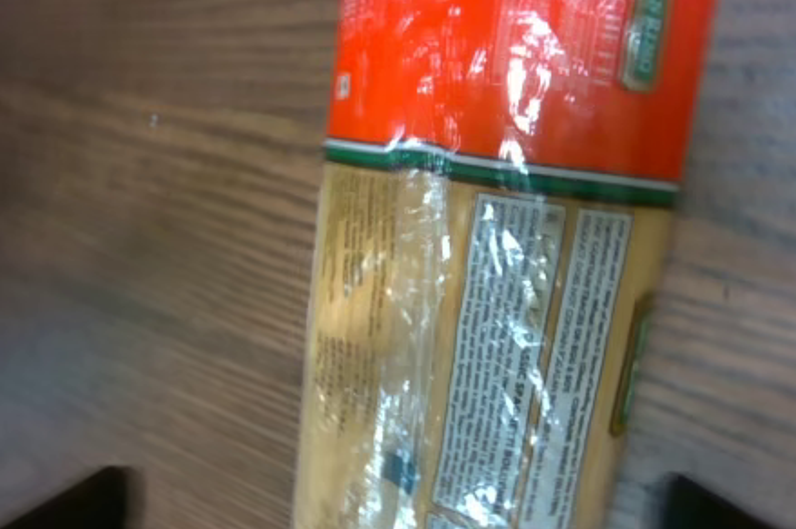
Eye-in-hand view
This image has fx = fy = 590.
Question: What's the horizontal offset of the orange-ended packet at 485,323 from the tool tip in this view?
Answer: Something like 0.7 inches to the right.

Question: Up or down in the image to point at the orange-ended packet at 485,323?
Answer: It has to go up to point at the orange-ended packet at 485,323.

